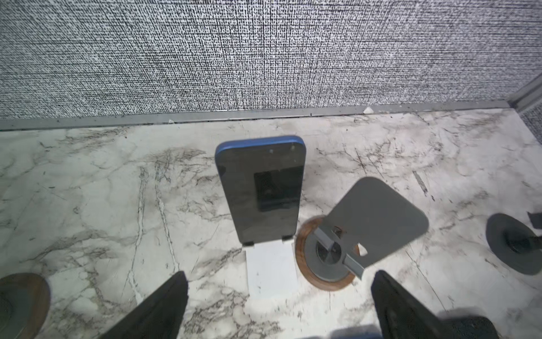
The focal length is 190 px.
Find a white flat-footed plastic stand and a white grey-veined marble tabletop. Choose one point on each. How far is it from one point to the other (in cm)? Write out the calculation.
White flat-footed plastic stand: pixel (270, 267), depth ~ 26.2 cm
White grey-veined marble tabletop: pixel (87, 191), depth ~ 30.0 cm
Offset across the image ~ 30.6 cm
Depth offset = 30.0 - 26.2 = 3.8 cm
Distance = sqrt(offset across the image**2 + depth offset**2) = sqrt(30.6**2 + 3.8**2) = 30.8 cm
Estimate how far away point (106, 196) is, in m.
0.298
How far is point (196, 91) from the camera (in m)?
0.368
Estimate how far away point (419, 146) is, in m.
0.367
